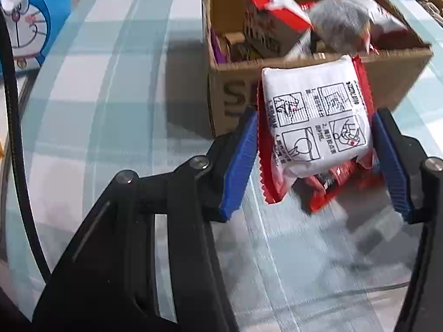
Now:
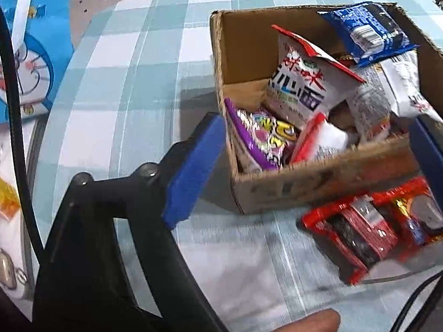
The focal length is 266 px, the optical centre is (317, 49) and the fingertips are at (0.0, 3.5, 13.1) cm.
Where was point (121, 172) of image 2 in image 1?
[109, 102]
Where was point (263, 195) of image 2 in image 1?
[233, 101]
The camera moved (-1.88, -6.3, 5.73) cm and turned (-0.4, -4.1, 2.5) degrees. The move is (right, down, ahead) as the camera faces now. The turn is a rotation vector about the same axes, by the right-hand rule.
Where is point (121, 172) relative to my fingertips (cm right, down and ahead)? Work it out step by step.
Match in image 1: (109, 102)
Lens distortion: too large to triangulate
Estimated depth ≈ 20.8 cm
Right of the camera ≈ -21.5 cm
Down from the camera ≈ 13.4 cm
From the fingertips = (right, down, depth) − fingertips = (-21.5, 13.4, 20.8) − (0.0, 3.5, 13.1) = (-21.5, 9.9, 7.7) cm
Would closing now pinch that exact spot? no
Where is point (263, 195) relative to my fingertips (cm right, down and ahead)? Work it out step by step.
Match in image 1: (233, 101)
Lens distortion: too large to triangulate
Estimated depth ≈ 16.9 cm
Right of the camera ≈ -4.0 cm
Down from the camera ≈ 10.6 cm
From the fingertips = (right, down, depth) − fingertips = (-4.0, 10.6, 16.9) − (0.0, 3.5, 13.1) = (-4.0, 7.1, 3.8) cm
Would closing now pinch that exact spot? no
